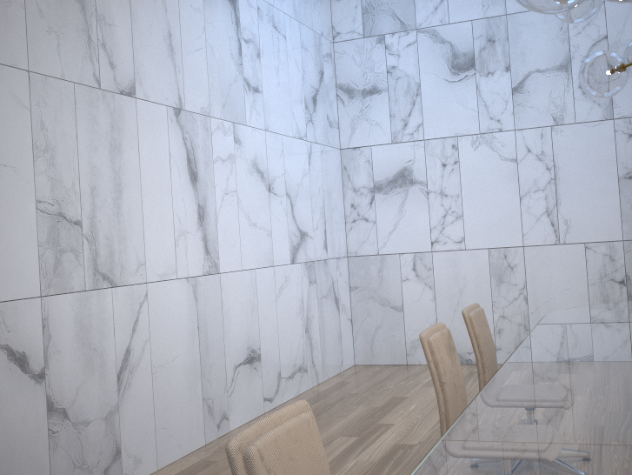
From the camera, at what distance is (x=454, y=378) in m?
3.77

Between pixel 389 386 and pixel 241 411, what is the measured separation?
69.7 inches

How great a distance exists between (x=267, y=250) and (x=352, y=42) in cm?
315

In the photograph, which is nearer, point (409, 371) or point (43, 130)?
point (43, 130)

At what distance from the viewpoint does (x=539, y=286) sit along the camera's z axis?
8.12 metres

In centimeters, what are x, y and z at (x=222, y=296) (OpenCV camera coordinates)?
(-74, 46, 615)

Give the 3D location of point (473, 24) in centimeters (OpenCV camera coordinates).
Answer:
(172, -232, 832)

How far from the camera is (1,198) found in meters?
4.06

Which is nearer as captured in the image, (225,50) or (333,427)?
(333,427)

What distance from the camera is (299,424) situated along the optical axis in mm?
2149

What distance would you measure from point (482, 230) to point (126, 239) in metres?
4.49

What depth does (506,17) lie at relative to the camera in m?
8.19

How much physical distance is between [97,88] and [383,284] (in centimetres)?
470

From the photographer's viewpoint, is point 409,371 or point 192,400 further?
point 409,371

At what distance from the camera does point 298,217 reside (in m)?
7.67

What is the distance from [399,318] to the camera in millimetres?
8706

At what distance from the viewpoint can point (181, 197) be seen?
5680 mm

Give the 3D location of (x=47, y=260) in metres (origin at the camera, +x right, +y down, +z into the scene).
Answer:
(-1.50, 0.13, 4.35)

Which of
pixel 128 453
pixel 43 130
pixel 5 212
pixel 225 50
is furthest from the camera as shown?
pixel 225 50

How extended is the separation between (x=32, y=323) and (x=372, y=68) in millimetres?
5578

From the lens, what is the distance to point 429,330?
373 centimetres

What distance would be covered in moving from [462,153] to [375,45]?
1.60m

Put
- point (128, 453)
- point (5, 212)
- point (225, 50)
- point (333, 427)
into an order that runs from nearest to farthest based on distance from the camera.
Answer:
point (5, 212) → point (128, 453) → point (333, 427) → point (225, 50)
